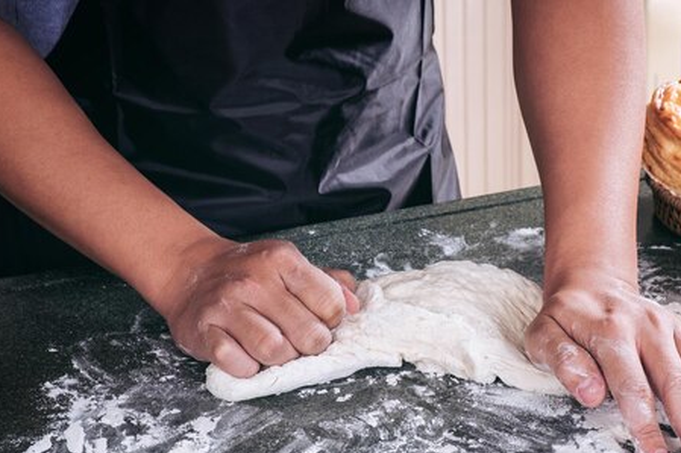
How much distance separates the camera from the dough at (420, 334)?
1004mm
